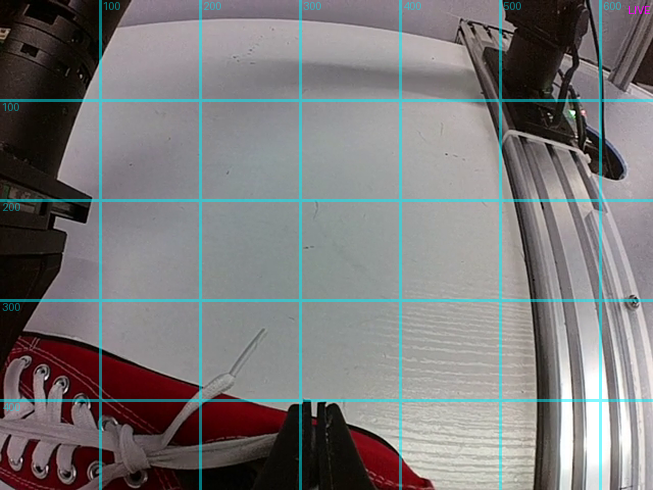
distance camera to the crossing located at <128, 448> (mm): 94
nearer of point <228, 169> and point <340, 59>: point <228, 169>
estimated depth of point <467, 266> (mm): 207
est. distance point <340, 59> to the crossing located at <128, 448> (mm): 410
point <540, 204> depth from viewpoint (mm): 227
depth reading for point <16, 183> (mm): 68
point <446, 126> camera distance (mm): 298
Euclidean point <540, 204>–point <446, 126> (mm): 117
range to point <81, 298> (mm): 184
